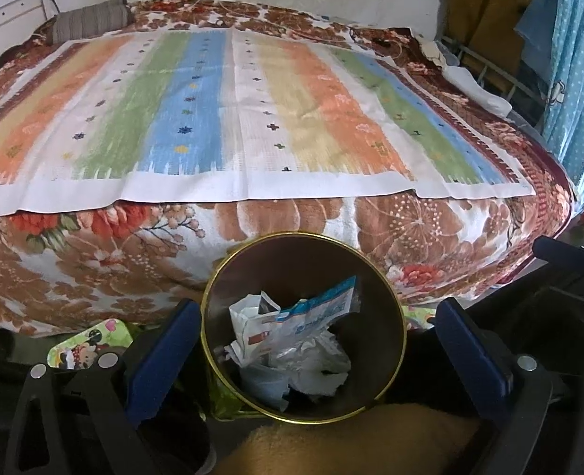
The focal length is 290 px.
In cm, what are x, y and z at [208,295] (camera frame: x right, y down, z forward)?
(-9.5, 6.5, 31.5)

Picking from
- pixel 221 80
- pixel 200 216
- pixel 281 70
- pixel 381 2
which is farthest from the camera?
pixel 381 2

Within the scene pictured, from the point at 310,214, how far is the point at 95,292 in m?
0.390

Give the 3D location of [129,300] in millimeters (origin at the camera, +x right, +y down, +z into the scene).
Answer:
(-300, 118, 465)

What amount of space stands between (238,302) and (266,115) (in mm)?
320

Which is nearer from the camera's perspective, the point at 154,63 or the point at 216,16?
the point at 154,63

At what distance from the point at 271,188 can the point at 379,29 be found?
4.326 feet

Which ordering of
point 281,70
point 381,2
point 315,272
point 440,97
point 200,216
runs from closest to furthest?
point 200,216
point 315,272
point 281,70
point 440,97
point 381,2

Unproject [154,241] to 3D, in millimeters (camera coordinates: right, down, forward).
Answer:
(-175, 6, 342)

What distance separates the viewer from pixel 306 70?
0.699 metres

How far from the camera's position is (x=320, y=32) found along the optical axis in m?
1.016

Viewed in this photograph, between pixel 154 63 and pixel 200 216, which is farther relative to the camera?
pixel 154 63

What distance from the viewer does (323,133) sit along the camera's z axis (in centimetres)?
48.1

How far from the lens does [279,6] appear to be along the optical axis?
1.048m

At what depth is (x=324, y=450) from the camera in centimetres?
25.0

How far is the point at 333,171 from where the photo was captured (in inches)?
16.21

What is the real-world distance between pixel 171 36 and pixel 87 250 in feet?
2.720

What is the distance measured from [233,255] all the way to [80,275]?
0.264 m

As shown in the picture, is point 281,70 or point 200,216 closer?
point 200,216

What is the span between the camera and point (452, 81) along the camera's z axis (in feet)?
3.292

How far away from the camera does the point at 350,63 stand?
2.826 feet

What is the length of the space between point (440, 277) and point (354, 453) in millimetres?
410

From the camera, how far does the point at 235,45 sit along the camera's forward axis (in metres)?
0.736
